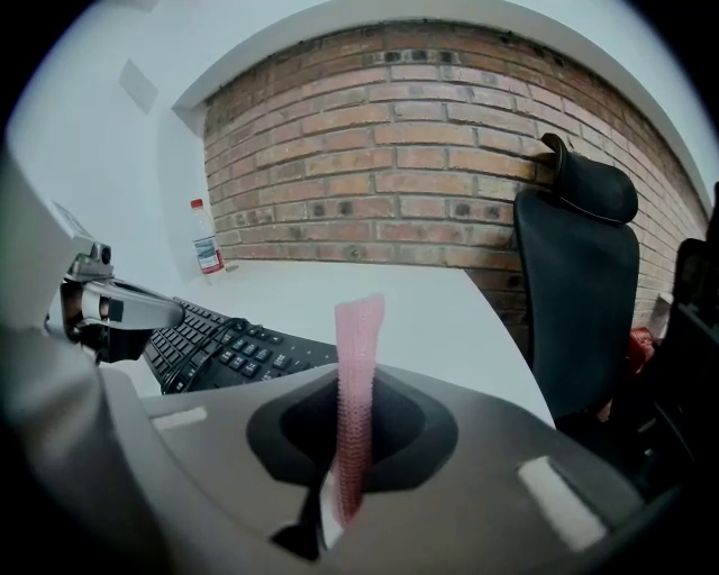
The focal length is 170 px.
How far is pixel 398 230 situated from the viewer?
412 mm

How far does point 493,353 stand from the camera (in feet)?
0.534

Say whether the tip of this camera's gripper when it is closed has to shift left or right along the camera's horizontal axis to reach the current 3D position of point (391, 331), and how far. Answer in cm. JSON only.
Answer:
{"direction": "right", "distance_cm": 4.7}

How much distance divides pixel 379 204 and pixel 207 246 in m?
0.449

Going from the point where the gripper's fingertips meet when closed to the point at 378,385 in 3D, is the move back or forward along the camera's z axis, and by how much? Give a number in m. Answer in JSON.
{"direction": "back", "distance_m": 0.031}

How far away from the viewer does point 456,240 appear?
384 millimetres

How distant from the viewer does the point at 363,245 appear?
45.0 centimetres

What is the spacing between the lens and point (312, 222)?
45.8 centimetres

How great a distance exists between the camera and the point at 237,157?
41.9cm

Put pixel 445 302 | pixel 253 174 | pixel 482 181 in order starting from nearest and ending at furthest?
pixel 445 302, pixel 482 181, pixel 253 174

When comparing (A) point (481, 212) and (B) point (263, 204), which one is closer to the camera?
(A) point (481, 212)

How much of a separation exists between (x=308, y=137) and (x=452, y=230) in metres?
0.447

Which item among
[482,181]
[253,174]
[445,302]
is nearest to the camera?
[445,302]

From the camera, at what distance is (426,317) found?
0.782 feet

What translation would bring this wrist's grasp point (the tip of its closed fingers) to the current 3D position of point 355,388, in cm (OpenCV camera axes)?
(0.5, -0.2, -3.2)

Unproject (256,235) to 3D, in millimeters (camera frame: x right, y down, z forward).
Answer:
(-358, -163, 521)

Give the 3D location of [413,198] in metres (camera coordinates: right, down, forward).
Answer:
(0.127, -0.201, 0.371)

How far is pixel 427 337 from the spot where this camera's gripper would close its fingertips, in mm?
132

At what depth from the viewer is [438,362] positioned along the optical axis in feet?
0.541

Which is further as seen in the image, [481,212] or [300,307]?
[481,212]

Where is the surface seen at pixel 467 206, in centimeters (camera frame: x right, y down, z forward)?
(25.5, -18.2, 34.5)

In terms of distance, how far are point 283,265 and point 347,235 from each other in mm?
216

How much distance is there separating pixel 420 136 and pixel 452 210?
0.625 feet

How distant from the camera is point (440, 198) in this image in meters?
0.355

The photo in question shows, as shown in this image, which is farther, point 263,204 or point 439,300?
point 263,204

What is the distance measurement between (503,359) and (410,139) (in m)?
0.454

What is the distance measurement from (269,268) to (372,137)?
0.451m
